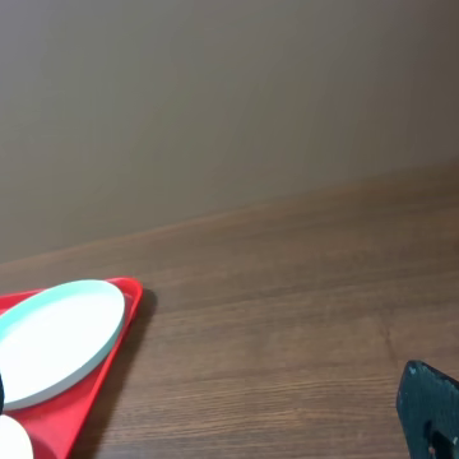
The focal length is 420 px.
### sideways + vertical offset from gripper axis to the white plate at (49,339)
6.6 in to the left / 9.0 in down

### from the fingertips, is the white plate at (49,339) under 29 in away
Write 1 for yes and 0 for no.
1

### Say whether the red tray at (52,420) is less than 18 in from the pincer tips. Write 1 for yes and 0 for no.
1

